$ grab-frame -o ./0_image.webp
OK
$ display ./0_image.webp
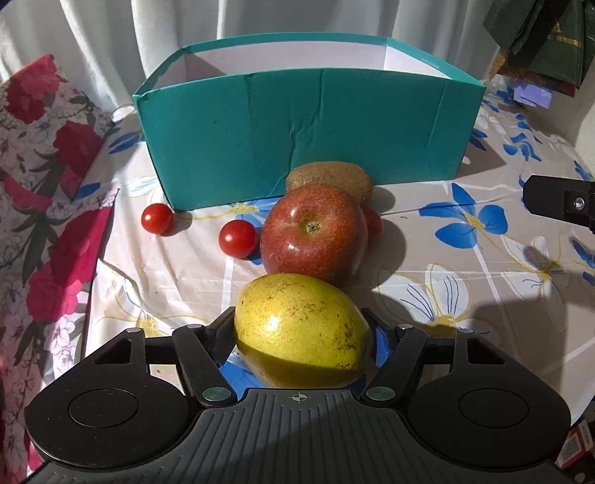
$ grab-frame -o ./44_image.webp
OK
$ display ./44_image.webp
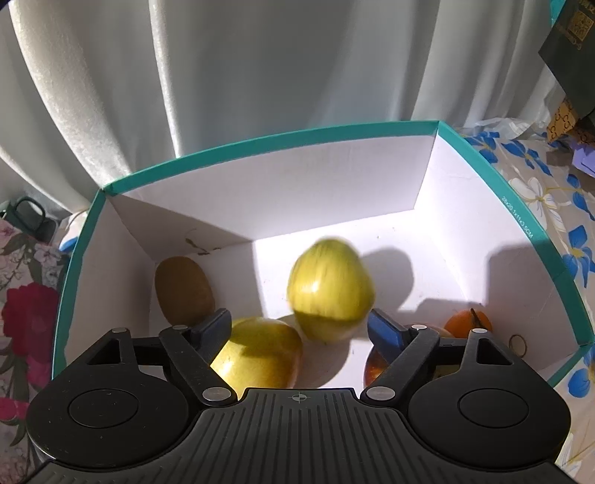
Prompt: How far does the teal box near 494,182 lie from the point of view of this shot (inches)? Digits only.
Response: 6.2

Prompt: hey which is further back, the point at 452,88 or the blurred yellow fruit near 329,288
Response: point at 452,88

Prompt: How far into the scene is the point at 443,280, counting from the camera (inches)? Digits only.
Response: 8.9

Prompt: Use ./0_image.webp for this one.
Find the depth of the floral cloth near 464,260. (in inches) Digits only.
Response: 7.6

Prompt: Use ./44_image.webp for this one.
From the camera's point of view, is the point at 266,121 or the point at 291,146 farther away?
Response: point at 266,121

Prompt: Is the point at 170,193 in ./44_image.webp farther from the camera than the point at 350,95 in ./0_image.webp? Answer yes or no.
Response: yes

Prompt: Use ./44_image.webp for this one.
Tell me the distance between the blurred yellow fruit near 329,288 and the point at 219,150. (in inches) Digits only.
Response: 4.8

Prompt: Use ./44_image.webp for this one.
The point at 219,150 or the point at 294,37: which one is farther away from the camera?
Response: point at 294,37

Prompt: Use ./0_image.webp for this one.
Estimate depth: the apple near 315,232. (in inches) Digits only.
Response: 5.9

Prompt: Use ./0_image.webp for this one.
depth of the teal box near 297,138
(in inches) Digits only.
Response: 7.6

